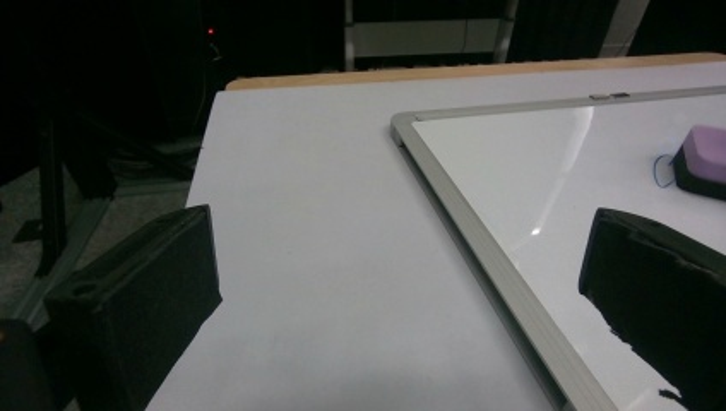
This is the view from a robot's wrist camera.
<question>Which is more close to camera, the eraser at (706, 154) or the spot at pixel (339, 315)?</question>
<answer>the spot at pixel (339, 315)</answer>
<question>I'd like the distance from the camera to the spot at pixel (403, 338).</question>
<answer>7.0 in</answer>
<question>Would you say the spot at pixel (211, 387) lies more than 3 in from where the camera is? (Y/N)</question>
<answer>Y</answer>
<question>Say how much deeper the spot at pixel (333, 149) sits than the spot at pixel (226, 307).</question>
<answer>4.9 in</answer>
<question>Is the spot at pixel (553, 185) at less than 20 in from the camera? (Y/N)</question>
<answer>Y</answer>
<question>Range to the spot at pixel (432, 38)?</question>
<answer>68.7 in</answer>
